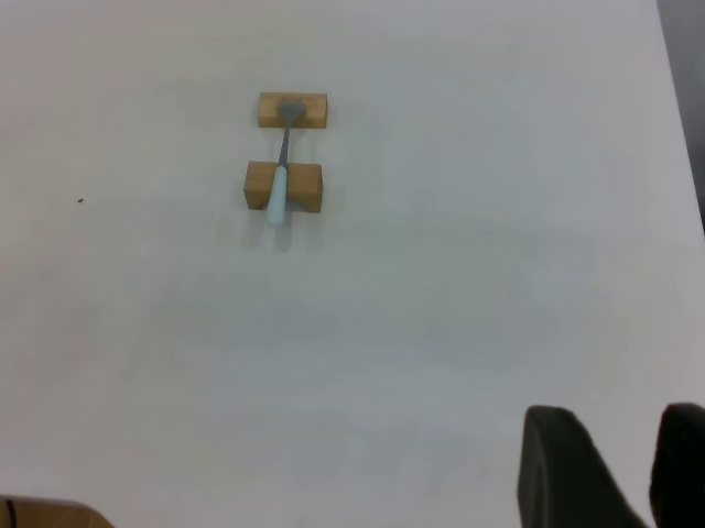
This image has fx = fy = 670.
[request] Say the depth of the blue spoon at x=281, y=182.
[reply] ~53.4 cm
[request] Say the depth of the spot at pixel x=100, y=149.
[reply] ~58.8 cm
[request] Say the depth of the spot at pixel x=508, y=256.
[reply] ~53.4 cm
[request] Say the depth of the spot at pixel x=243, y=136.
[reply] ~59.5 cm
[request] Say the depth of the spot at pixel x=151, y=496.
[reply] ~44.5 cm
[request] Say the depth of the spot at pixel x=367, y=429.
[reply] ~46.6 cm
